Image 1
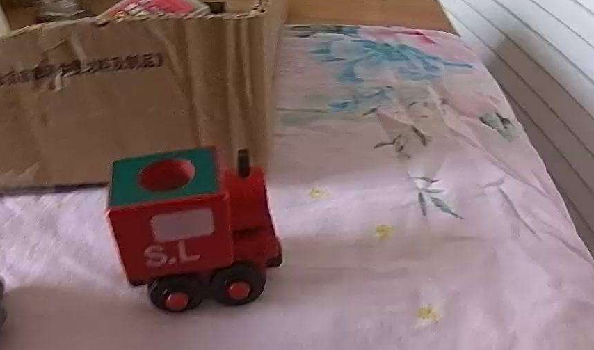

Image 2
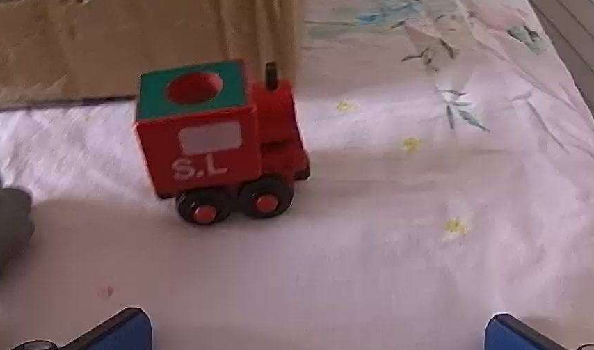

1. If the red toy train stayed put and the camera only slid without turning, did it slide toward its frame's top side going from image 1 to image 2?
no
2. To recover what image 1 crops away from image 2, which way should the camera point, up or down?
down
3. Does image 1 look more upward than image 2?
yes
